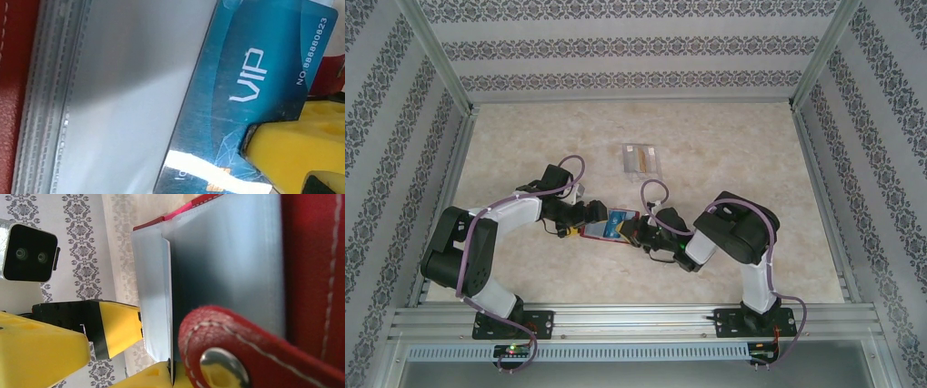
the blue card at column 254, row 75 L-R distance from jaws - right by 0.045 m
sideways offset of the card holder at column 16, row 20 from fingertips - left by 0.027 m
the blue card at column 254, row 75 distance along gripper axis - 0.041 m
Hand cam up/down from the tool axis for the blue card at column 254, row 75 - up
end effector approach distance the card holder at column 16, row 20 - 0.008 m
